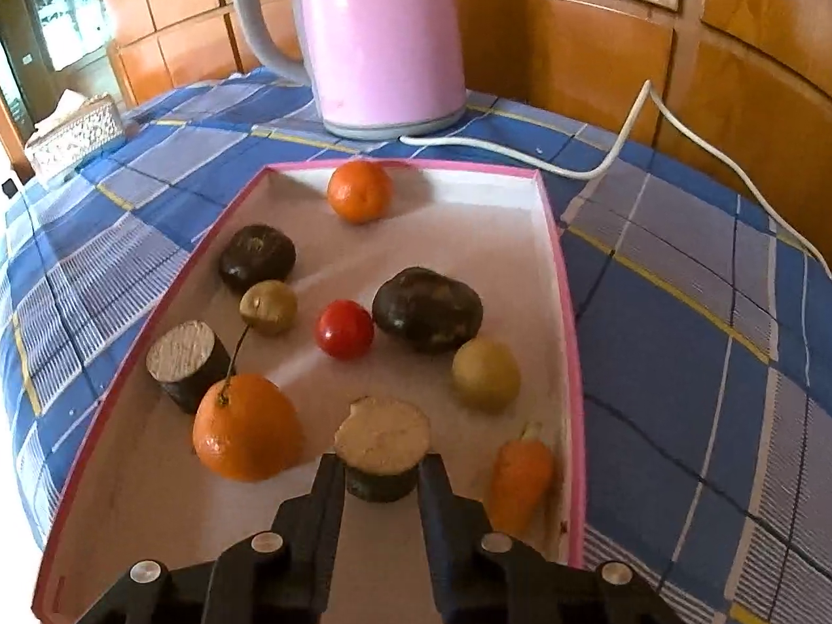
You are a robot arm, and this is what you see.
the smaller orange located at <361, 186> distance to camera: 21.9 cm
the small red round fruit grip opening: 2.5 cm
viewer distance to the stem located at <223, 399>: 13.4 cm
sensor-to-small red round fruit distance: 16.8 cm
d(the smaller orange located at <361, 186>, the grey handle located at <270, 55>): 21.2 cm
